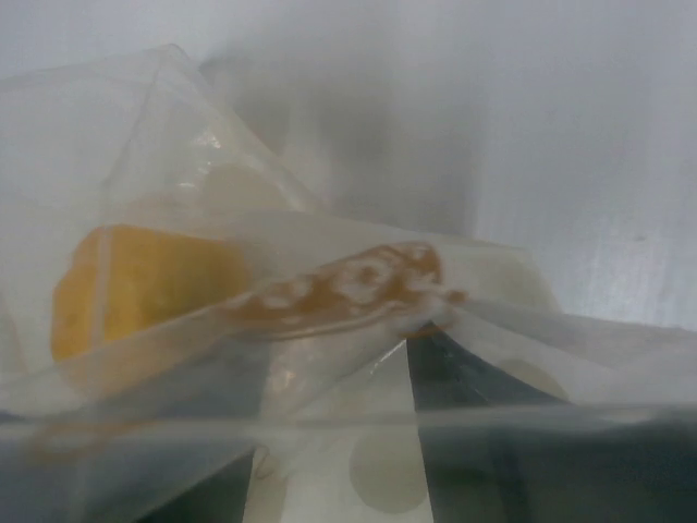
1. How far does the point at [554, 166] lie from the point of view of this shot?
14.7 cm from the camera.
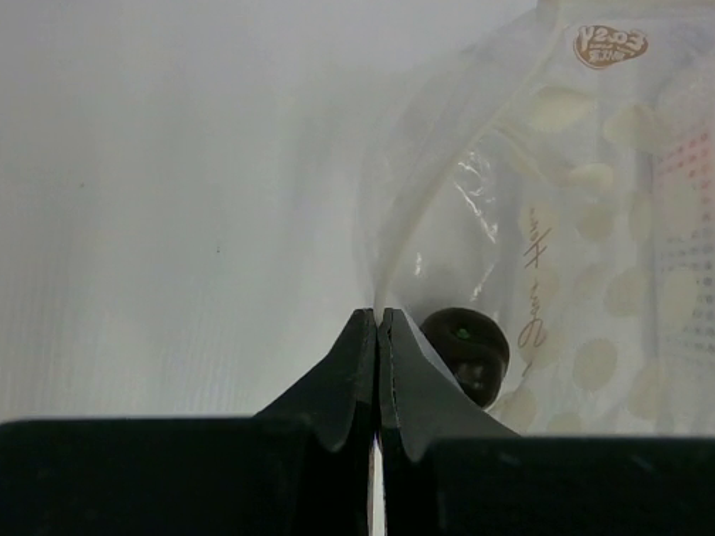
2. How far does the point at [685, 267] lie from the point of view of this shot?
36.5 cm from the camera.
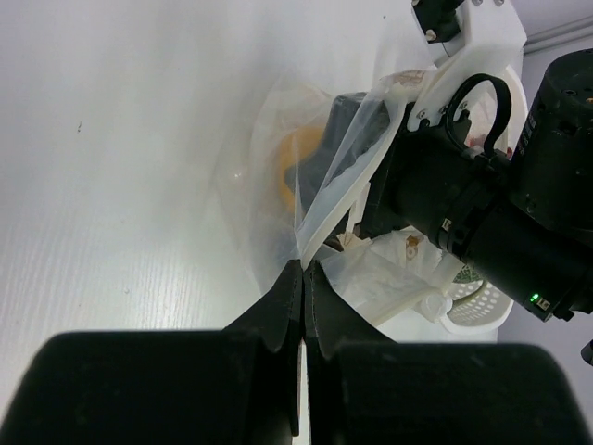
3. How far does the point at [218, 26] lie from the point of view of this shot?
30.1 cm from the camera.
